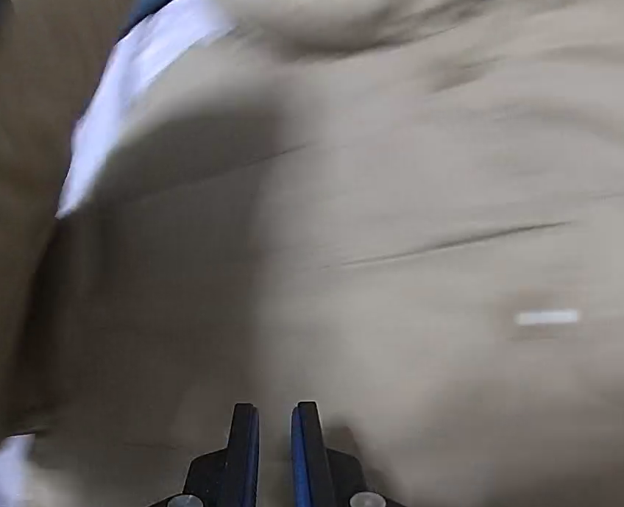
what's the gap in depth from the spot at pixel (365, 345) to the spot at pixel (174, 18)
Around 0.242 metres, I think.
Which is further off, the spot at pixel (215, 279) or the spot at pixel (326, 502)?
The spot at pixel (215, 279) is the farther one.
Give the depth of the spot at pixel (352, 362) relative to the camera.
About 0.116 metres from the camera.
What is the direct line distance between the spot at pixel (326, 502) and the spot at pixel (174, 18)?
Roughly 0.408 metres in a straight line.
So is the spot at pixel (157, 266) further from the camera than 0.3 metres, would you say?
no
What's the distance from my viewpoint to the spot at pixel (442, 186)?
It's roughly 0.136 metres from the lens.
